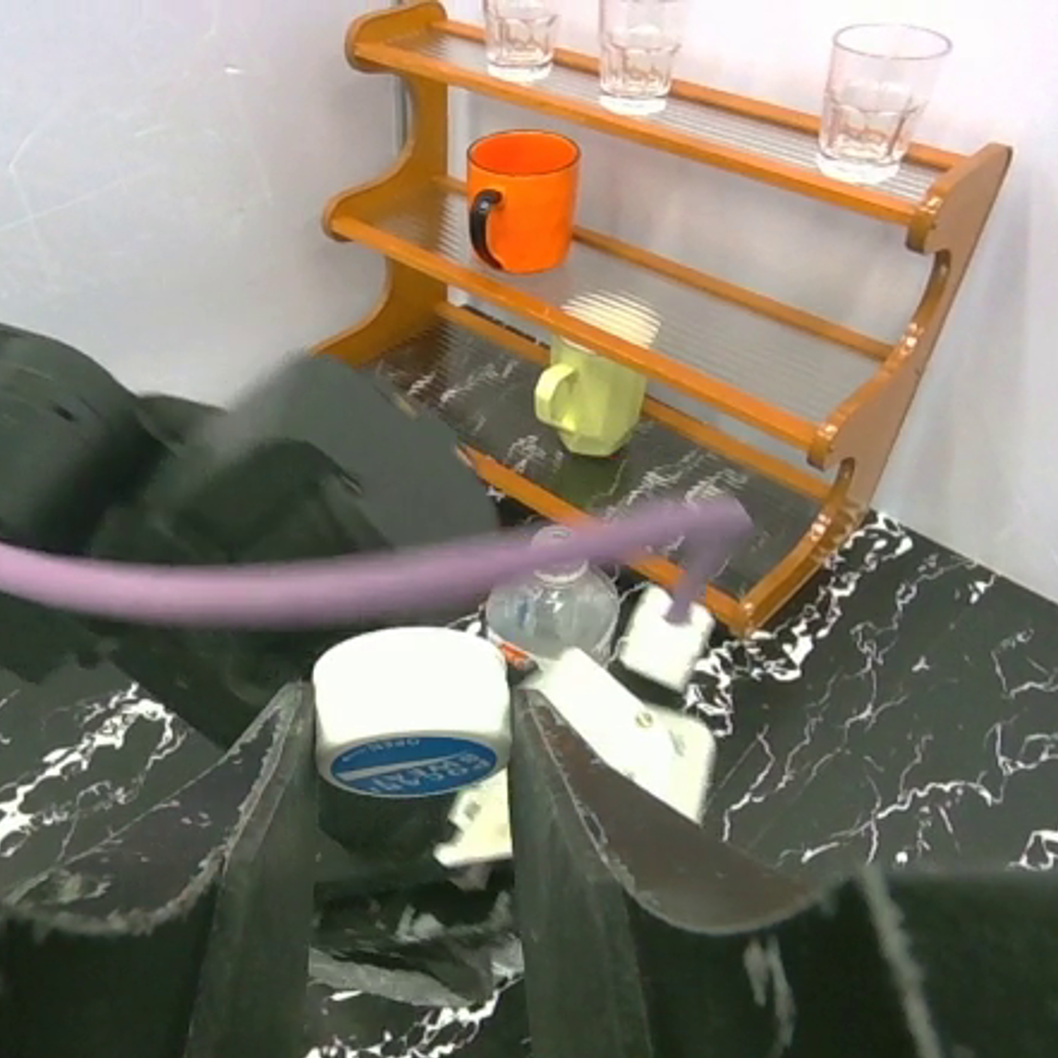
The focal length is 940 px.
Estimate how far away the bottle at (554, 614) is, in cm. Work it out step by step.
True span: about 7.2 cm
Opposite edges: (484, 619), (618, 611)
Span in the image = sqrt((618 - 484)^2 + (619 - 611)^2) = 134 px
Distance = focal length * true span / span in the image = 940 * 7.2 / 134 = 50.5 cm
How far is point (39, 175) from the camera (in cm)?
71.4
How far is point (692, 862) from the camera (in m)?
0.079
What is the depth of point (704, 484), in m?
0.808
